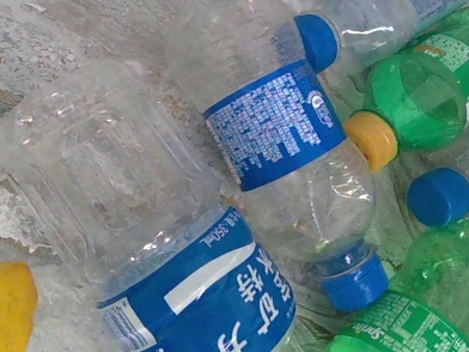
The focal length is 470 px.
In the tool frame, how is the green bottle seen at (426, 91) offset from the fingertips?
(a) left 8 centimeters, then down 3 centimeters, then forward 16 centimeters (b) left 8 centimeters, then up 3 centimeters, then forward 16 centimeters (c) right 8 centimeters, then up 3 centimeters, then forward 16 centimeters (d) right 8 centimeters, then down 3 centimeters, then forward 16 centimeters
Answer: d
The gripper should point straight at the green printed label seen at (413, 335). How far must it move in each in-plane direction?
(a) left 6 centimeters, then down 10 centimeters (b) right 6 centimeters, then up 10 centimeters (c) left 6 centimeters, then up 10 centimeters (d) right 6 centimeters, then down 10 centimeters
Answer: d
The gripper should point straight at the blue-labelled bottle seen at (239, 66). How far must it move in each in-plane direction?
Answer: left 1 centimeter, then up 0 centimeters
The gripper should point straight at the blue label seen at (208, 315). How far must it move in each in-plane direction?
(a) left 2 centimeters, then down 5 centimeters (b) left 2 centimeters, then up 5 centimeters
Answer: a
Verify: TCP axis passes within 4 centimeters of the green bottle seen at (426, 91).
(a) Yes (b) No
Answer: b
